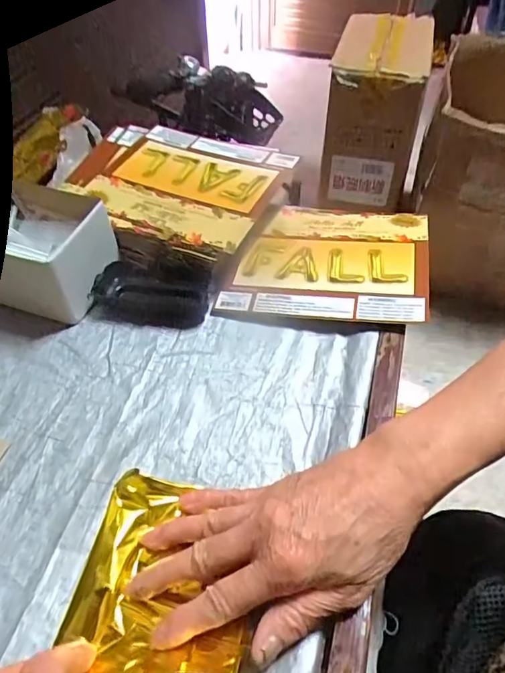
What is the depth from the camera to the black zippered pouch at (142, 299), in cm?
46.8
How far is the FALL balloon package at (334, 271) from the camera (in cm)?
49.2
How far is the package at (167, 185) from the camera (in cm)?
52.9
